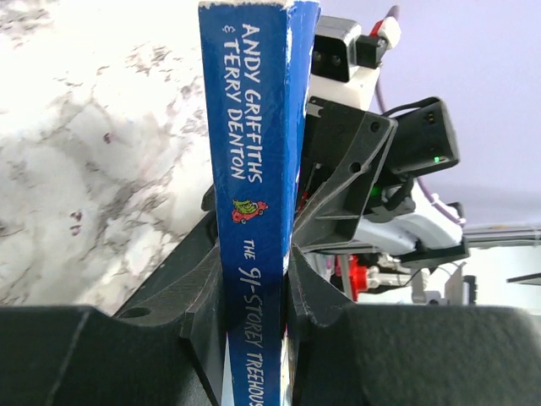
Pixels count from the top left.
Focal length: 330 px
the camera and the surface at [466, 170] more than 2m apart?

No.

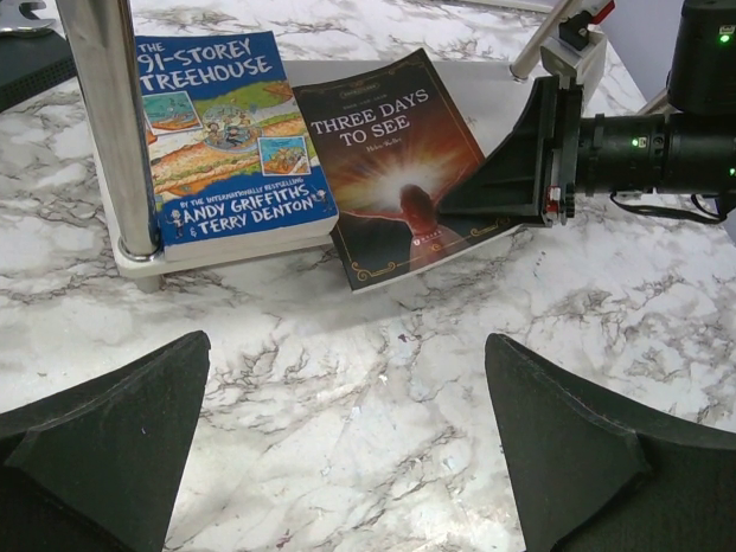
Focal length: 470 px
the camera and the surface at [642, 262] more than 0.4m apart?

Yes.

